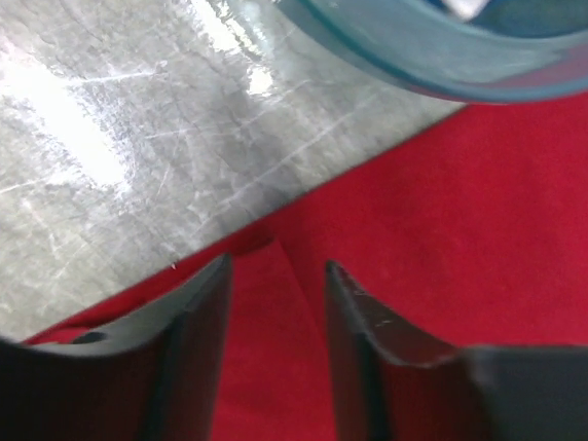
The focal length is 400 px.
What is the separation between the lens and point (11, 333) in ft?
0.589

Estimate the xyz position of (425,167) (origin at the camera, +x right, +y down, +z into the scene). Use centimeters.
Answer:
(6.1, -2.5, 18.8)

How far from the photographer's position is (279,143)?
174 mm

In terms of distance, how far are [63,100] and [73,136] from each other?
1.4 centimetres

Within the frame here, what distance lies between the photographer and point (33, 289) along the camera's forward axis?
0.175m

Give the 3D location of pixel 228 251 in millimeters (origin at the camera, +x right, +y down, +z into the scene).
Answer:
(-30, 14, 185)

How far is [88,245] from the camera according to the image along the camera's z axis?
0.567ft

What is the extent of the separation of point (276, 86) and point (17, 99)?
0.324 ft

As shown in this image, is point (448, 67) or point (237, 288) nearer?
point (448, 67)

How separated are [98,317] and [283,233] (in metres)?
0.093

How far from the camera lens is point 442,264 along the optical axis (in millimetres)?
208

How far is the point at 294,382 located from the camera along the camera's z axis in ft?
0.686

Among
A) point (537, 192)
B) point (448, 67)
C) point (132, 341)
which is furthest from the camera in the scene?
point (537, 192)

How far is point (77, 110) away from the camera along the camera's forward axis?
0.155m

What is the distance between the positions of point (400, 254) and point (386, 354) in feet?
0.460

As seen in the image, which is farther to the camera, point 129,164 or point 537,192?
point 537,192

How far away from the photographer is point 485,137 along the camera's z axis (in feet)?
0.621

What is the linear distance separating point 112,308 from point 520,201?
0.677 ft

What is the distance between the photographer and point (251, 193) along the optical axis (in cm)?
17.9

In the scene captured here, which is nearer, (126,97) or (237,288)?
(126,97)

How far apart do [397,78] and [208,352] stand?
9.0 cm

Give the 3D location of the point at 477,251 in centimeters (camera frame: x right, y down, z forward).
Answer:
(9.6, 1.6, 20.9)

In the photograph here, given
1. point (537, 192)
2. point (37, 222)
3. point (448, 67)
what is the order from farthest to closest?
point (537, 192)
point (37, 222)
point (448, 67)
